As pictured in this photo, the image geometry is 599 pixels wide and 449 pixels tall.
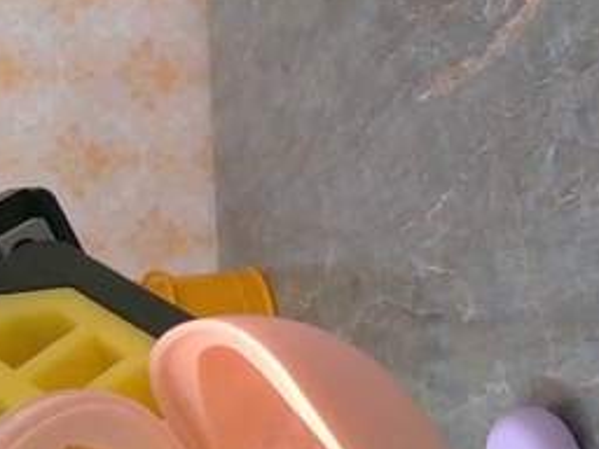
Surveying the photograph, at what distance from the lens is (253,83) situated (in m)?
0.65

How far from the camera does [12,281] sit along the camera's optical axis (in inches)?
5.78

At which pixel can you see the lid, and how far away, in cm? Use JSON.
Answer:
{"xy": [305, 431], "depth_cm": 9.4}

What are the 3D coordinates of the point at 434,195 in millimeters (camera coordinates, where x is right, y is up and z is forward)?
(62, 13, 416)

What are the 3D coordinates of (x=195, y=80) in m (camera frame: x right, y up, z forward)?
(-0.088, 0.126, 0.829)

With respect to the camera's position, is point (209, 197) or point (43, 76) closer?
point (43, 76)

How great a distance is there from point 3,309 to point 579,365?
231mm

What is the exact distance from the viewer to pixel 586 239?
312 millimetres

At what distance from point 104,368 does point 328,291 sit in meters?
0.41

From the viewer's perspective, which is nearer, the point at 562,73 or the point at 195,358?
the point at 195,358

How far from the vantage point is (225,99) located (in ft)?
2.35

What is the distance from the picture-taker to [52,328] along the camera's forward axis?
139mm

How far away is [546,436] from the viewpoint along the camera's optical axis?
0.32 m

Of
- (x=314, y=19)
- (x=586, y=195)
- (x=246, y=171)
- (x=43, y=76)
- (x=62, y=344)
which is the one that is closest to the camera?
(x=62, y=344)

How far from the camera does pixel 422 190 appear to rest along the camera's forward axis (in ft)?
1.40

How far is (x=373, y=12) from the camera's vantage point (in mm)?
464

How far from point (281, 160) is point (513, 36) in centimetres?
27.5

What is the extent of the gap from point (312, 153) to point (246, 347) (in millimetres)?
469
